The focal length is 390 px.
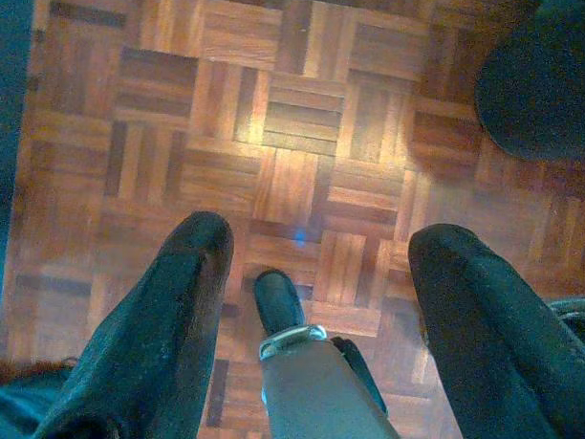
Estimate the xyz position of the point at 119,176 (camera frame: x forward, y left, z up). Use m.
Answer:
(0.631, 0.285, 0.071)

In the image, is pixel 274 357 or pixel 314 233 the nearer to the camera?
pixel 274 357

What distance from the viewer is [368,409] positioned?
21.2 centimetres

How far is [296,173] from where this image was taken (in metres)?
0.646

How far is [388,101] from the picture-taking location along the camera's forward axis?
64.4 centimetres

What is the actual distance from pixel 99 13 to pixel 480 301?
0.717 m

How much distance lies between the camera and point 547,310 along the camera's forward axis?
65 mm

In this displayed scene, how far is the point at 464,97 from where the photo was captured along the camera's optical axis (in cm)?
65.2

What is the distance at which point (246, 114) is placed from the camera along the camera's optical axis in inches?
24.85

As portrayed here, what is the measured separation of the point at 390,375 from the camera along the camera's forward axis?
0.678 m

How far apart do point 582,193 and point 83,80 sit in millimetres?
876

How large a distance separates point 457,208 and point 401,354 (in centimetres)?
27.1

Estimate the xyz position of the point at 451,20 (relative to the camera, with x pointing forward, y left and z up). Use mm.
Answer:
(636, -266, 333)

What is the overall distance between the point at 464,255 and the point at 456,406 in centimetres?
3.1

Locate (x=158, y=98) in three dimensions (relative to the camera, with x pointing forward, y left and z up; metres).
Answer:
(0.626, 0.219, 0.198)

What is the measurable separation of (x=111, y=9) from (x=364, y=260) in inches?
22.76

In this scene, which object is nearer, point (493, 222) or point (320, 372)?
point (320, 372)

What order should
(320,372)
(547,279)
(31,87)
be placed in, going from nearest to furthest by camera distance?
(320,372)
(31,87)
(547,279)

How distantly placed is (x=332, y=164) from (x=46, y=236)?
48.7cm

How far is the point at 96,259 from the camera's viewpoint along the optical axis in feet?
2.085

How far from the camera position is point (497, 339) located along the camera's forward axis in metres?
0.063

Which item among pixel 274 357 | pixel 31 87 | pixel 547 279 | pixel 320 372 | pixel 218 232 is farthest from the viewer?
pixel 547 279
